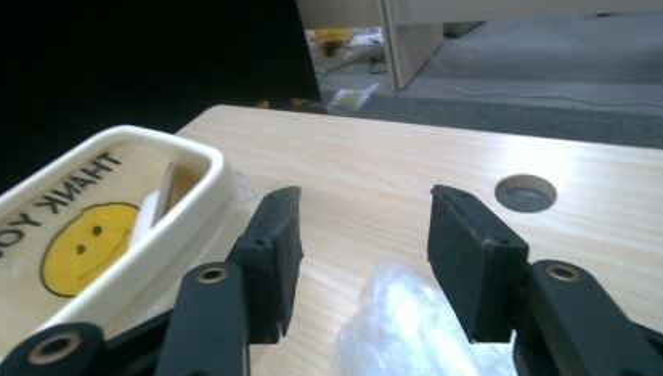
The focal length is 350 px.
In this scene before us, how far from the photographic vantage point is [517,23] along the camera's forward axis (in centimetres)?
198.3

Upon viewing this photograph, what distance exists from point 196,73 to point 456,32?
1.526m

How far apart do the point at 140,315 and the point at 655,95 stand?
175.1 cm

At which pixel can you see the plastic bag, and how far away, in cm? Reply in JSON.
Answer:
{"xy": [411, 333], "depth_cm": 24.0}

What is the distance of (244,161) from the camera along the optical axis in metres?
0.478

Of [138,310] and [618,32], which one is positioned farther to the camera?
[618,32]

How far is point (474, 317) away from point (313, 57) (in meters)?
2.487

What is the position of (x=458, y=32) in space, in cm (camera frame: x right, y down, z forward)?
(75.6, -92.4, 206.4)

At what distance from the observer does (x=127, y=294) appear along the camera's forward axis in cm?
16.7

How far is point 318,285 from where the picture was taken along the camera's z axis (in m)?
0.301

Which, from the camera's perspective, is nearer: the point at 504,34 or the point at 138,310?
the point at 138,310

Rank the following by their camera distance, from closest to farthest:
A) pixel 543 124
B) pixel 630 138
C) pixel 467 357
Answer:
pixel 467 357 → pixel 630 138 → pixel 543 124

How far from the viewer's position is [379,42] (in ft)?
6.864

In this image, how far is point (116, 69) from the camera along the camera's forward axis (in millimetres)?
1153

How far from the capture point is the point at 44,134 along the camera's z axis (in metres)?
1.039

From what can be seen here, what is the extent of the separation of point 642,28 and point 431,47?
0.954 m

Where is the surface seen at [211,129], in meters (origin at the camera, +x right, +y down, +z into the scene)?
(-0.200, -0.098, 0.581)

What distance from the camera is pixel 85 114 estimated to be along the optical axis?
1113 millimetres

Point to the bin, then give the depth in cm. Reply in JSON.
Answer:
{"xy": [97, 228], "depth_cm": 28.7}
